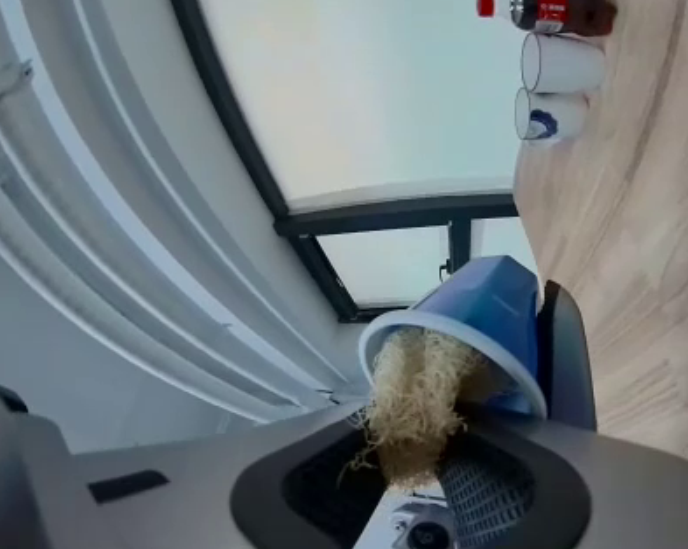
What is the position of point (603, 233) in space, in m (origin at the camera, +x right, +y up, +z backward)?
(0.328, 0.054, -0.234)

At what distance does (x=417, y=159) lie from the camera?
3.194ft

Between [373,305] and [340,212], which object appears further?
[373,305]

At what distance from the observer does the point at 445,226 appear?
1188mm

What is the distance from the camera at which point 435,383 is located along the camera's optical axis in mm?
88

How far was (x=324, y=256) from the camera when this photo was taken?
1519 millimetres

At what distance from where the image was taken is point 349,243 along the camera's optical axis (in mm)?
1412

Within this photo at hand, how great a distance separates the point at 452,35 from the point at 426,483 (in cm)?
100.6

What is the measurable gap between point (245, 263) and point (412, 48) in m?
1.060

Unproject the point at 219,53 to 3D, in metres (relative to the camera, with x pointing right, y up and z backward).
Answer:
(-0.513, 0.805, -0.818)

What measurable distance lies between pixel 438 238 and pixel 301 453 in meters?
1.307

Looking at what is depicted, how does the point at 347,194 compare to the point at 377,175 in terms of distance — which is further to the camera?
the point at 347,194

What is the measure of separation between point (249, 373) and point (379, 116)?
1348 mm

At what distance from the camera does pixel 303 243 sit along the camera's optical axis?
4.701 ft

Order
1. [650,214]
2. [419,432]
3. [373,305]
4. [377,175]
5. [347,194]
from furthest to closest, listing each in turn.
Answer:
[373,305] > [347,194] > [377,175] > [650,214] > [419,432]

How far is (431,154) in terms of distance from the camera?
0.939 metres

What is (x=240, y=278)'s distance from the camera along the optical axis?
132.2cm

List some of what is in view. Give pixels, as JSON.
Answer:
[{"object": "cup", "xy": [485, 326]}]
